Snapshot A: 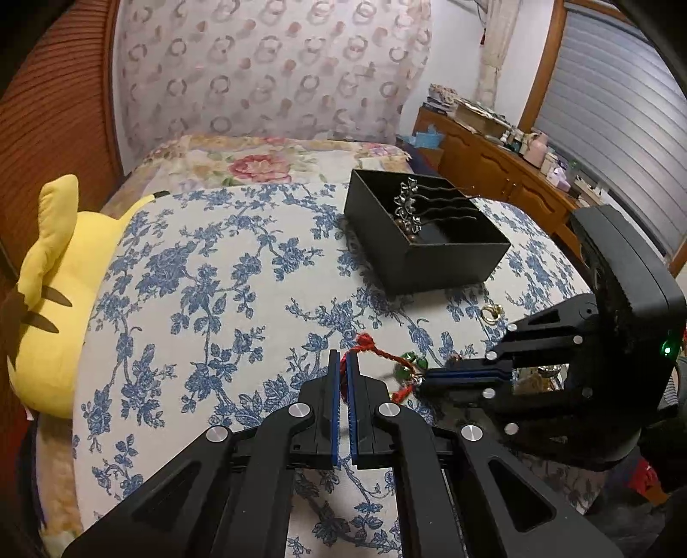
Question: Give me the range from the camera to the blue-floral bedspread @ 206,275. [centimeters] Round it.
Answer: 20 cm

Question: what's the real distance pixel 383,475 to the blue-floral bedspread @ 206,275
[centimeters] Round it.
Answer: 20 cm

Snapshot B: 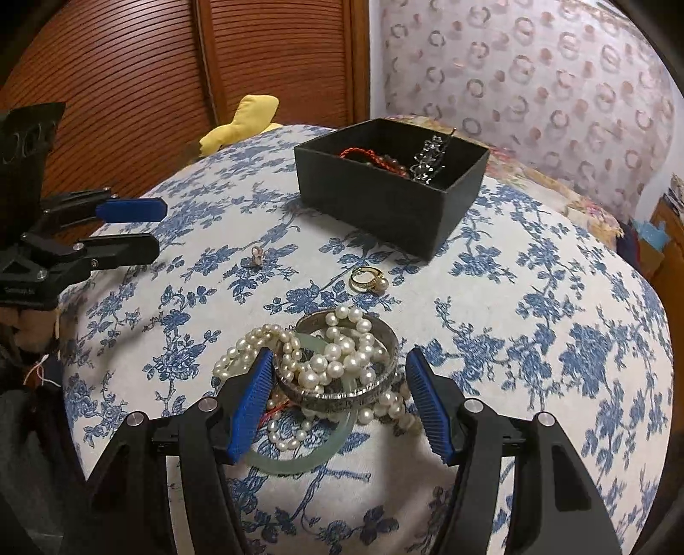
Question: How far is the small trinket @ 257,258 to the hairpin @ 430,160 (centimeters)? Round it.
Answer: 19 cm

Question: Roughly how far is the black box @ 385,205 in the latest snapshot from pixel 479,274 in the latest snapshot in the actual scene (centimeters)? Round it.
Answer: 8 cm

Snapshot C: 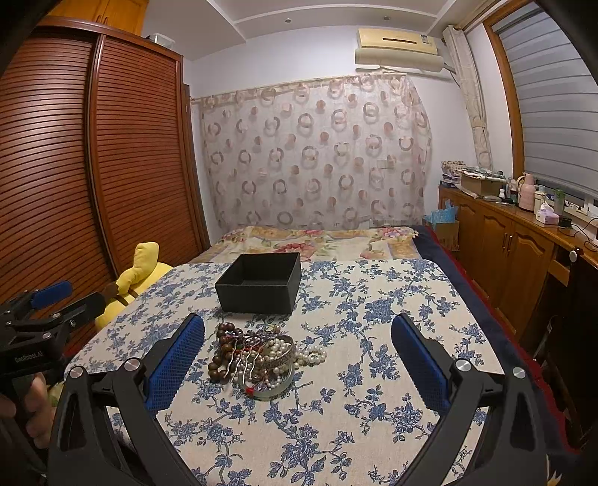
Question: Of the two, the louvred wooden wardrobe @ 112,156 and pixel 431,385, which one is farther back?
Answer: the louvred wooden wardrobe @ 112,156

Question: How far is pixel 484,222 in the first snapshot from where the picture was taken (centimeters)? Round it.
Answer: 25 cm

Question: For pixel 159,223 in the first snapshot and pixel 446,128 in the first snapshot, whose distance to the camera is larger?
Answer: pixel 446,128 in the first snapshot

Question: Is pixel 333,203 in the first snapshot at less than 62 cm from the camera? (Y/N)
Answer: Y

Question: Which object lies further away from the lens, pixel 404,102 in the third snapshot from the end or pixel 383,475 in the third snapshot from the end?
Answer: pixel 404,102 in the third snapshot from the end

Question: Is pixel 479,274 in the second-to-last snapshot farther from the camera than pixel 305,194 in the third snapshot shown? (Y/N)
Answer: N

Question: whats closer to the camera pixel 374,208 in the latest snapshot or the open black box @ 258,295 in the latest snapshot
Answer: the open black box @ 258,295 in the latest snapshot

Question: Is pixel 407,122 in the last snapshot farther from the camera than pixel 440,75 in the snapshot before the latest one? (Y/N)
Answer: Y

